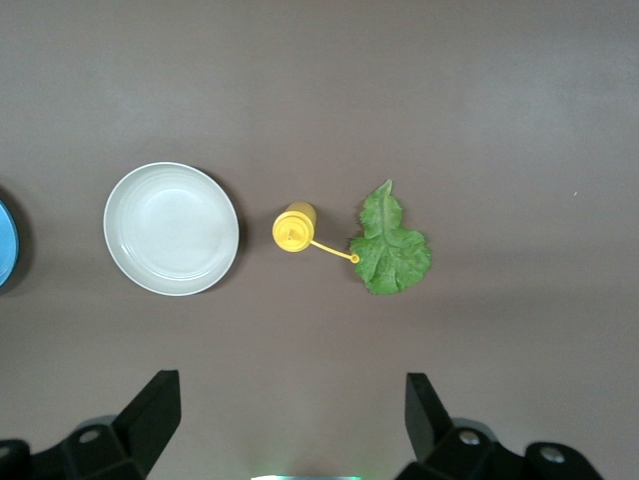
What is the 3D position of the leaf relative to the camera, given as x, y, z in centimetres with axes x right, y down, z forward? [10.6, 1.6, 57.3]
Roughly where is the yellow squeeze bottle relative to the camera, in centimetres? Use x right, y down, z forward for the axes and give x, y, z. [-3.1, -1.6, 42.8]
